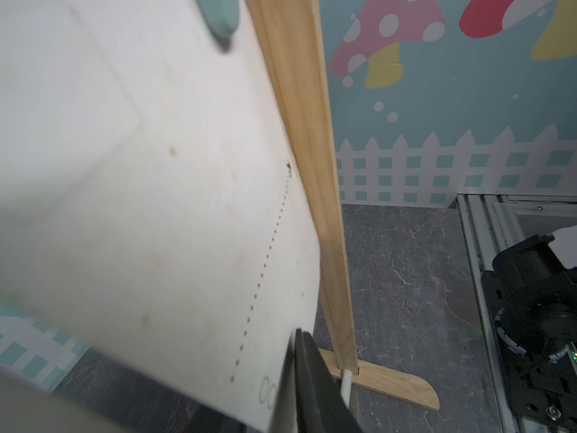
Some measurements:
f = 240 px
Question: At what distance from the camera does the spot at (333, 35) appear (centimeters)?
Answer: 48.0cm

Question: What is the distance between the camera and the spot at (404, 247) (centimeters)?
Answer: 52.5cm

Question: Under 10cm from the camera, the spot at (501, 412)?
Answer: no

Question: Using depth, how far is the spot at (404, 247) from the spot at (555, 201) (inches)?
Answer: 12.1in

